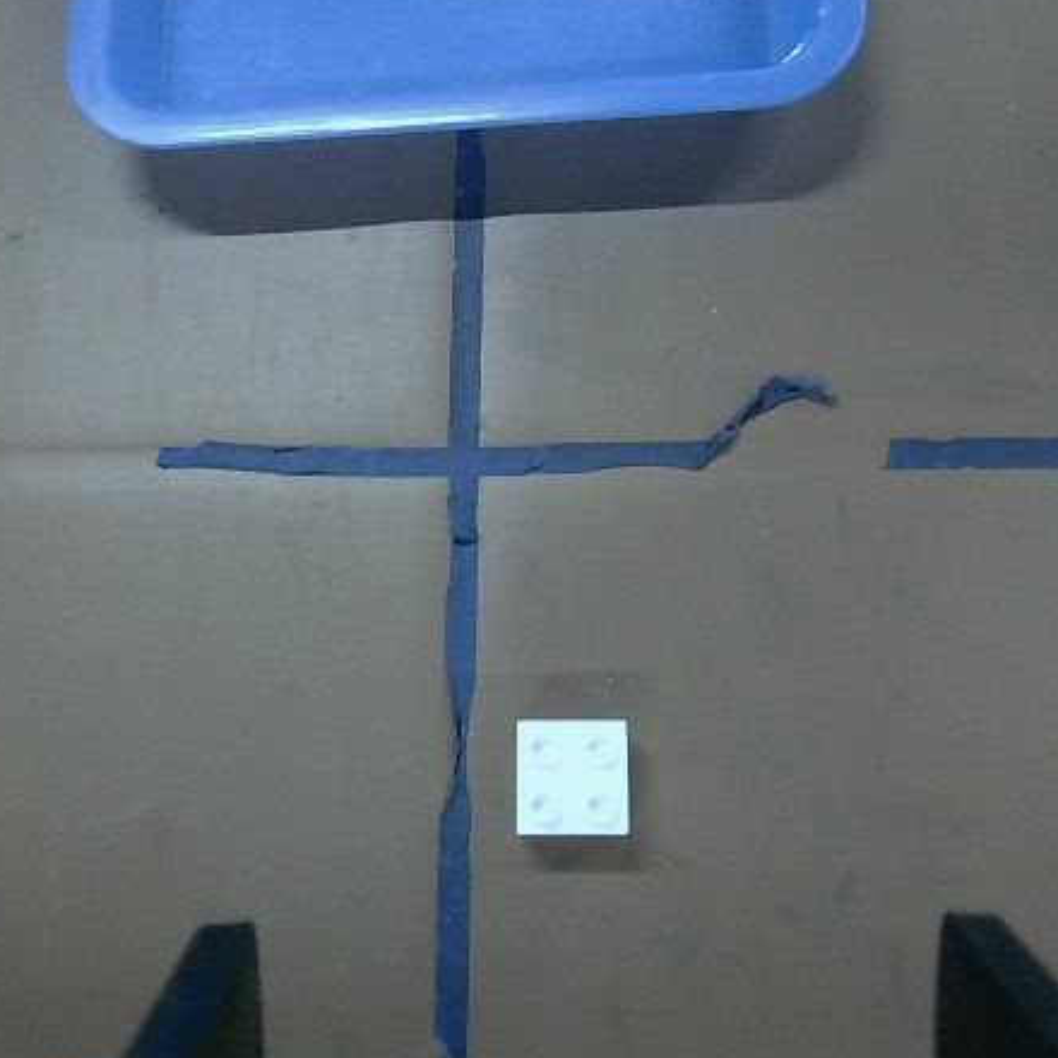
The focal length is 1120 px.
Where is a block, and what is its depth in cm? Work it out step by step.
Location: (571, 761)
Edges: (573, 720), (573, 835)
Span in pixels = 835 - 720 = 115 px
Actual span ~ 3.2 cm
Depth = focal length * actual span / span in pixels = 1120 * 3.2 / 115 = 31.2 cm
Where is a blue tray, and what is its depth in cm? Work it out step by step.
Location: (186, 56)
Edges: (68, 56), (850, 56)
Span in pixels = 850 - 68 = 782 px
Actual span ~ 25.6 cm
Depth = focal length * actual span / span in pixels = 1120 * 25.6 / 782 = 36.7 cm
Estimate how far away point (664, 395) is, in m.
0.361
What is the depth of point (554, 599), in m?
0.349
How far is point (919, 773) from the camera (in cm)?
32.8
